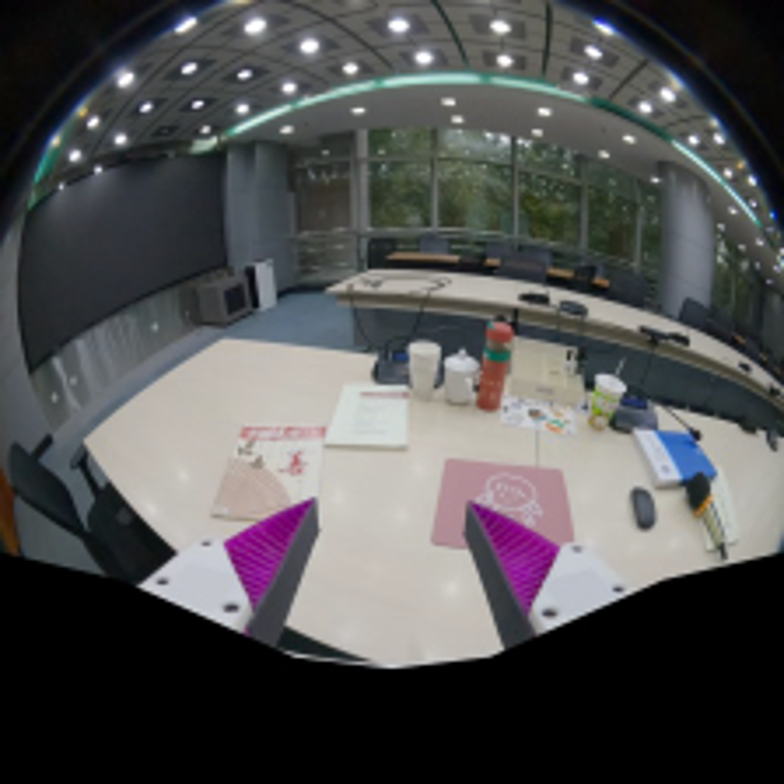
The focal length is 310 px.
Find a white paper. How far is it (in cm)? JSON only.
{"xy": [369, 421], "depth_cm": 72.1}
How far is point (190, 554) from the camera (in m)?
0.080
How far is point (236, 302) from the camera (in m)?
3.802
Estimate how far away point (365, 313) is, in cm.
242.1
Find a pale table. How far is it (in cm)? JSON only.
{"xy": [211, 414], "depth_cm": 76.6}
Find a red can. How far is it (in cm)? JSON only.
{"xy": [495, 379], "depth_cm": 72.5}
